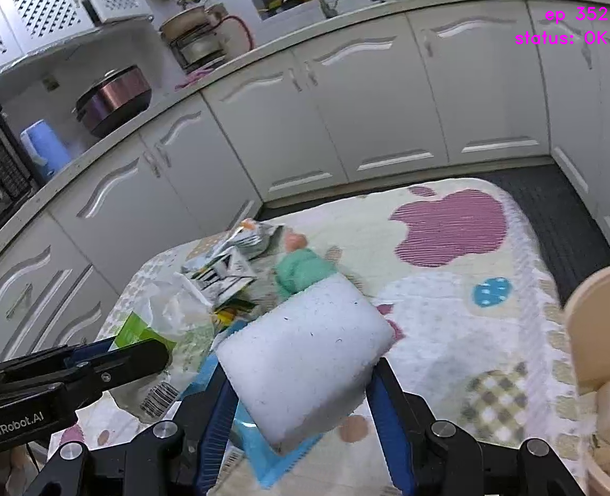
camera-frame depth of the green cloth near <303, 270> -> 28.0 cm
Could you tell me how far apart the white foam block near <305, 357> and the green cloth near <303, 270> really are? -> 18.0 cm
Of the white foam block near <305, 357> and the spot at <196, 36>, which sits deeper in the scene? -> The spot at <196, 36>
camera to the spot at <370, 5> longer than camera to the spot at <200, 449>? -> Yes
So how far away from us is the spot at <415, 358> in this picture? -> 22.0 cm
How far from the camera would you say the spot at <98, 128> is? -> 107.4 cm
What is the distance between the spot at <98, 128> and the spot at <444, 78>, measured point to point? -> 133.7 cm
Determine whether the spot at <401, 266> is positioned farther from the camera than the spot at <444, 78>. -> No
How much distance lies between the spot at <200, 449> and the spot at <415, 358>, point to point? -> 18.8 cm
